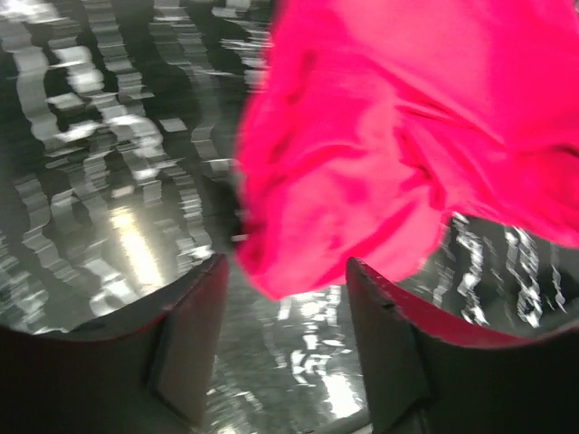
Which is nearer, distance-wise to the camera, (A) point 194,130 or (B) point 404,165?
(A) point 194,130

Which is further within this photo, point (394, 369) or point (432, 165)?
point (432, 165)

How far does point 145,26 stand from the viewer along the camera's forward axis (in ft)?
0.76

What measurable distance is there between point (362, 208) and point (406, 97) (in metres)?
0.10

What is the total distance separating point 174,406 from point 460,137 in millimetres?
283

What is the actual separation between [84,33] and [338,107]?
0.17 m

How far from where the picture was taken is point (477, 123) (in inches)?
11.24

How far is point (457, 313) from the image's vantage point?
1.098ft

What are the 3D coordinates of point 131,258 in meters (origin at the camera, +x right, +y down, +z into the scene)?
(-0.116, 0.028, 0.257)

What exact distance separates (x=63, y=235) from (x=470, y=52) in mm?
340

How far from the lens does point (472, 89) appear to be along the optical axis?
286 mm

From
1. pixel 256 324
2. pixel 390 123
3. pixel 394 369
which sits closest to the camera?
pixel 394 369

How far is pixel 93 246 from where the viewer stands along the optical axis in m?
0.25

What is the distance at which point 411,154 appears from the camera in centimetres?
27.9

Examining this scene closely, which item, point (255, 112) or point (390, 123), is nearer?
point (255, 112)

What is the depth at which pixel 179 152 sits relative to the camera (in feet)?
0.82

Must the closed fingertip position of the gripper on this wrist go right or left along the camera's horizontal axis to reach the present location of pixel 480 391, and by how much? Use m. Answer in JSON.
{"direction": "right", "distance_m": 0.030}

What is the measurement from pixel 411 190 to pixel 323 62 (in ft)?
0.38

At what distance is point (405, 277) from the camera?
0.31 metres

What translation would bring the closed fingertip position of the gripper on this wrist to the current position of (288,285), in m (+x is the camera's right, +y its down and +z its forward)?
(0.000, 0.026, 0.097)

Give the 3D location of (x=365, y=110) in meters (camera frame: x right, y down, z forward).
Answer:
(0.054, -0.079, 0.253)

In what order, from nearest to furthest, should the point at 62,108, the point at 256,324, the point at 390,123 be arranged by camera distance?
the point at 62,108, the point at 390,123, the point at 256,324

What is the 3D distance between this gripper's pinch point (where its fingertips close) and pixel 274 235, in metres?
0.09

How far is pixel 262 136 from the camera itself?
0.24m

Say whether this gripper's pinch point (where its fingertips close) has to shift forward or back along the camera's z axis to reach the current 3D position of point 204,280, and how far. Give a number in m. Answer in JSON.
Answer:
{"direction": "back", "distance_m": 0.037}

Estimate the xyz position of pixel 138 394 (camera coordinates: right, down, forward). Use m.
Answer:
(-0.028, 0.033, 0.065)

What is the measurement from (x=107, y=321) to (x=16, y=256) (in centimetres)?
21.8
